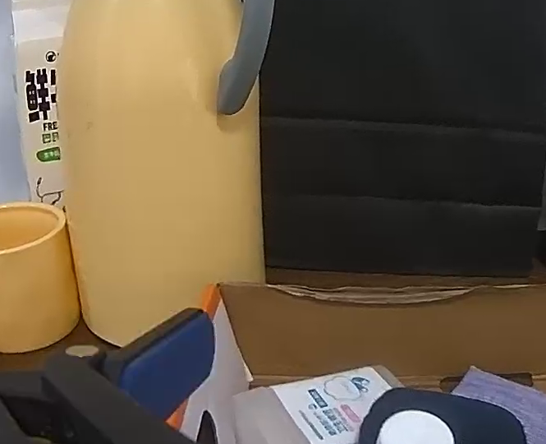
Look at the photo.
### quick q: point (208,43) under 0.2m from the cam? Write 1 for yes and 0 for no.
0

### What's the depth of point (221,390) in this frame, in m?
0.308m.

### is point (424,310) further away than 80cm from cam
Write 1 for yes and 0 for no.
0

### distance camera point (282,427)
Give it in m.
0.270m.

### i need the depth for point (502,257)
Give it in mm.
486mm.

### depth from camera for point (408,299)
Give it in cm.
33.9cm.

